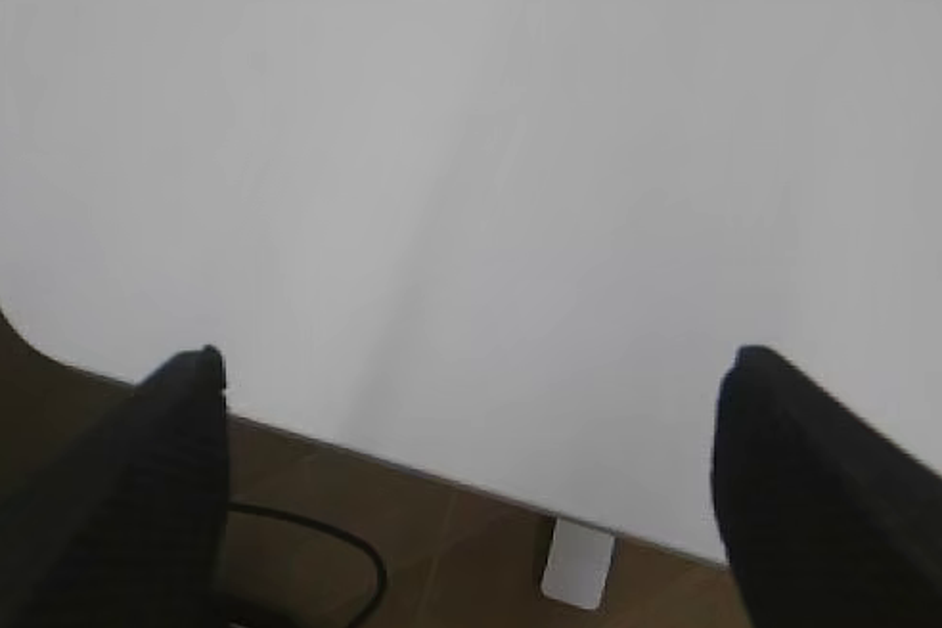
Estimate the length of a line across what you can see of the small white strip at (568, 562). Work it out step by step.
True size ≈ 6.8 cm
Edge pixels: (545, 557), (607, 572)
Size in the image = √((607 - 545)² + (572 - 557)²) = 64 px
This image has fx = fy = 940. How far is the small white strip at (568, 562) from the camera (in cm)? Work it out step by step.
Depth = focal length × true size / size in the image = 940 × 6.8 / 64 = 99.9 cm
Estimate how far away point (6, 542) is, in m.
0.075
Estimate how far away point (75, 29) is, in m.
0.376
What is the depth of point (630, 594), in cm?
103.5
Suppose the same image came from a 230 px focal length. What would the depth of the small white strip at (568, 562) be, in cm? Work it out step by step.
Depth = focal length × true size / size in the image = 230 × 6.8 / 64 = 24.4 cm
